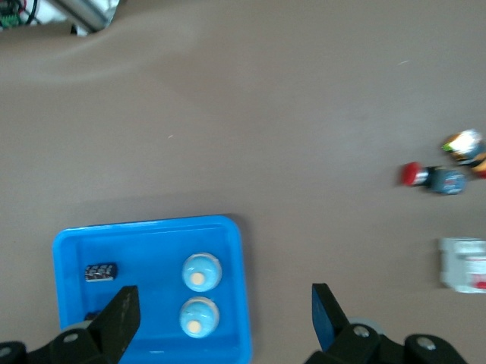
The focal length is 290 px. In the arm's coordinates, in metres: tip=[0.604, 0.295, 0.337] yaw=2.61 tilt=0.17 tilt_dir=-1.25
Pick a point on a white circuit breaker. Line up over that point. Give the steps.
White circuit breaker: at (462, 265)
Going straight down, the gripper lands at: (263, 217)
Gap right in the image ≈ 0.292 m
Gap up in the image ≈ -0.064 m
Image right, in the arm's axes = (cos(yaw), sin(yaw)) = (cos(2.61), sin(2.61)) = (-0.862, 0.507)
Image up, in the arm's axes = (-sin(yaw), cos(yaw)) = (-0.507, -0.862)
Move = gap right × image right + gap up × image up = 0.292 × (-0.862, 0.507) + (-0.064) × (-0.507, -0.862) = (-0.219, 0.203) m
New position = tip + move = (0.604, 0.295) + (-0.219, 0.203) = (0.385, 0.498) m
Distance to move = √((-0.219)² + 0.203²) = 0.299 m
Lined up before the move (within 0.02 m)? 0.299 ≥ 0.02, so no
